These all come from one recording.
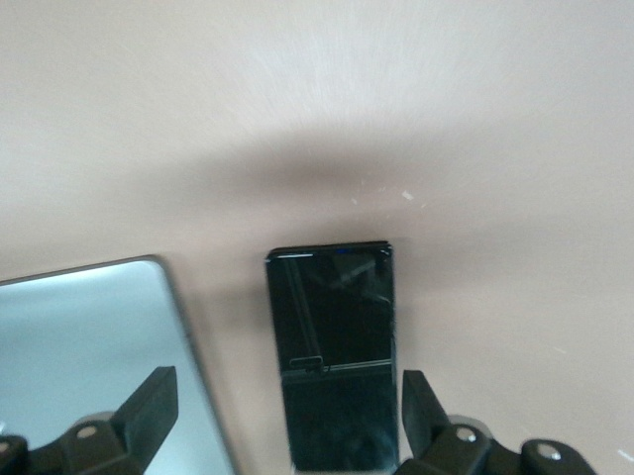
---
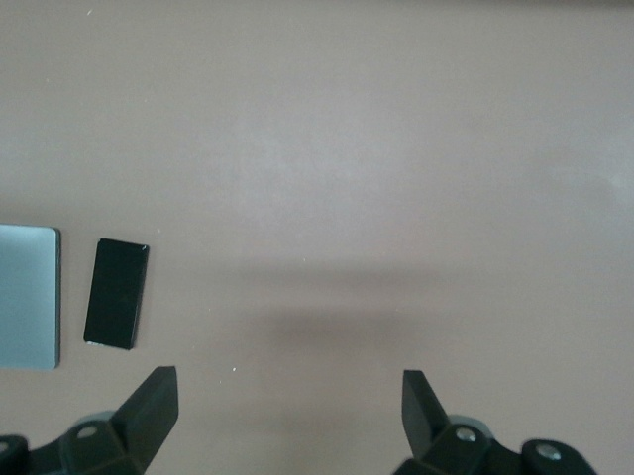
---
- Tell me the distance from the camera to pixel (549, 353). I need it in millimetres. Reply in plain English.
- Seen from the camera, pixel (549, 353) lies at a depth of 573 millimeters.
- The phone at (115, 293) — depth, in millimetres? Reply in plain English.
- Looking through the camera, the phone at (115, 293) is about 553 millimeters away.
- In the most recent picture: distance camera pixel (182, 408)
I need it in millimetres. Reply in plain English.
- Pixel (182, 408) is at a depth of 578 millimeters.
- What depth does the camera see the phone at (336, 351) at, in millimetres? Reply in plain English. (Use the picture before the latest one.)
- The phone at (336, 351) is at a depth of 229 millimeters.
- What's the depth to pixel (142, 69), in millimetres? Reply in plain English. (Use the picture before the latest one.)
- In camera coordinates, pixel (142, 69) has a depth of 199 millimeters.
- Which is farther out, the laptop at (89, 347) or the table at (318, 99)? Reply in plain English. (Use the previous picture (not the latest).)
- Between the laptop at (89, 347) and the table at (318, 99), the object deeper in the scene is the laptop.
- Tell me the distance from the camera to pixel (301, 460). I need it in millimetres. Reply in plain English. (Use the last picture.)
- The photo places pixel (301, 460) at a depth of 586 millimeters.
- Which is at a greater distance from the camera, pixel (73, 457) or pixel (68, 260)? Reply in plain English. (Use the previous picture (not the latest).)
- Checking pixel (73, 457) against pixel (68, 260), the farther from the camera turns out to be pixel (68, 260).
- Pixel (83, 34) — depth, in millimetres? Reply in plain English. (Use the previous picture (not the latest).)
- Pixel (83, 34) lies at roughly 195 millimeters from the camera.
